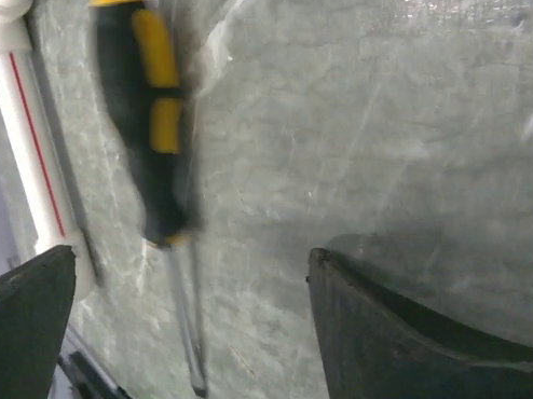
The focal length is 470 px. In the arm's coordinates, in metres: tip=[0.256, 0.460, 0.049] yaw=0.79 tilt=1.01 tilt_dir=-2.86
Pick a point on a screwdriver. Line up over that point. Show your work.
Screwdriver: pixel (132, 43)
Where the gripper would land: (271, 226)
Offset right in the image ≈ -0.051 m
Offset up in the image ≈ 0.060 m
Image right, in the arm's axes = (cos(yaw), sin(yaw)) = (cos(0.79), sin(0.79)) = (0.704, 0.710)
Image up, in the arm's axes = (-sin(yaw), cos(yaw)) = (-0.710, 0.704)
Move = offset right · image right + offset up · image up = -0.051 · (0.704, 0.710) + 0.060 · (-0.710, 0.704) = (-0.079, 0.006) m
Goal = tip + move = (0.256, 0.460) + (-0.079, 0.006) = (0.177, 0.466) m
Distance to move = √((-0.079)² + 0.006²) = 0.079 m
Lined up before the move (within 0.02 m)? 0.079 ≥ 0.02, so no
